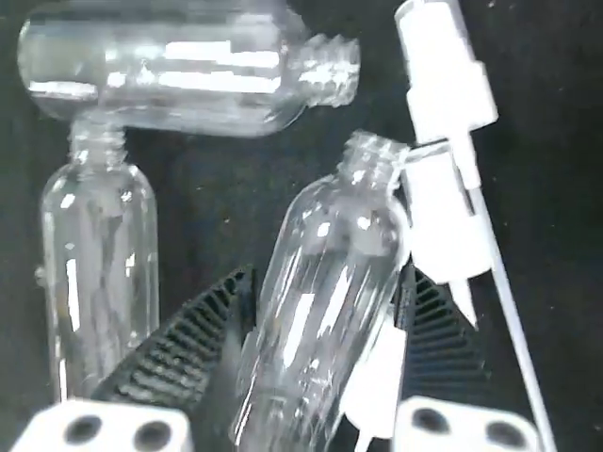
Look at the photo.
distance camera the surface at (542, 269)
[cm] 14.1 centimetres.
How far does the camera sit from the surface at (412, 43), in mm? 133 millimetres.
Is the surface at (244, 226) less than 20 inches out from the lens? Yep.
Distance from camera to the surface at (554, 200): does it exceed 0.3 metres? Nope.
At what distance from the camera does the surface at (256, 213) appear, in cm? 16.9 centimetres.
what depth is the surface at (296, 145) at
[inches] 6.2 inches.
